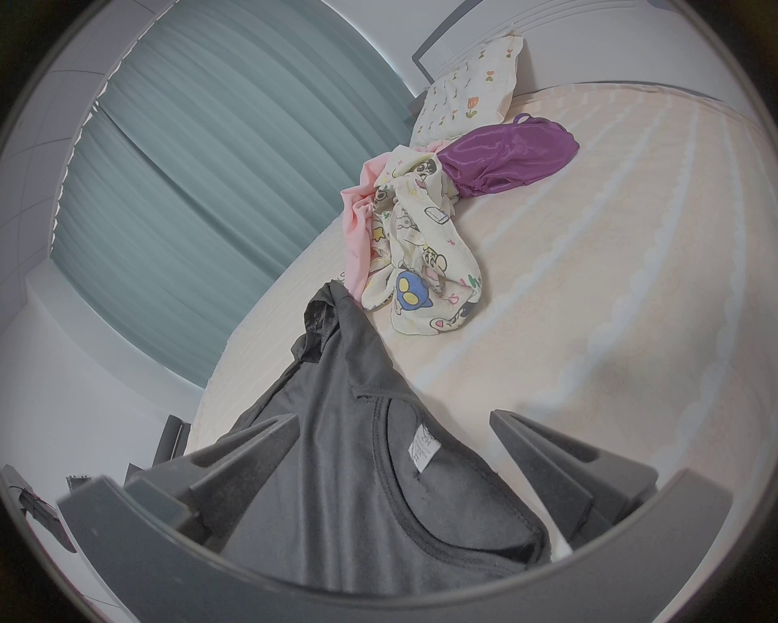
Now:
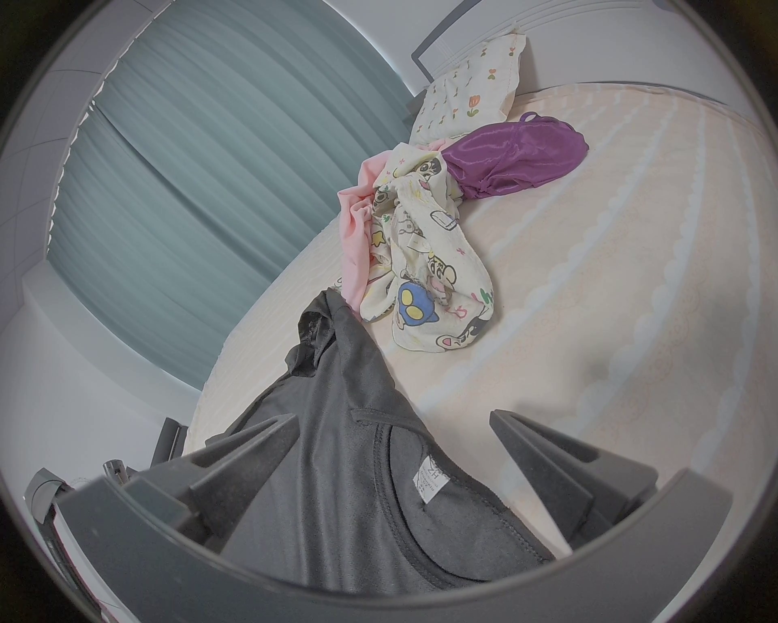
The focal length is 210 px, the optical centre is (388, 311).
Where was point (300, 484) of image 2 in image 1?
[303, 462]
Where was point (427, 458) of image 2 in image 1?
[420, 426]
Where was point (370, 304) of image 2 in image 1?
[371, 295]
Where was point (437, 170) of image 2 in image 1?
[432, 171]
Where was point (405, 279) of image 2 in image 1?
[402, 268]
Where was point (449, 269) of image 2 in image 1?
[440, 258]
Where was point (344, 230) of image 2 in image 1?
[347, 226]
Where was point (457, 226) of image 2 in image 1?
[449, 221]
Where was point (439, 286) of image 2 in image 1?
[433, 275]
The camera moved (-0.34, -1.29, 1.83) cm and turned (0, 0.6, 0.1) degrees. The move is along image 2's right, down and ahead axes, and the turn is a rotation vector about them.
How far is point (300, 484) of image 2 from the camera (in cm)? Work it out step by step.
Match in image 1: (303, 462)
Lens distortion: too large to triangulate
Estimated depth ≈ 15.6 cm
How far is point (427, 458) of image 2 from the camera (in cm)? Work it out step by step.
Match in image 1: (420, 426)
Lens distortion: too large to triangulate
Estimated depth ≈ 11.5 cm
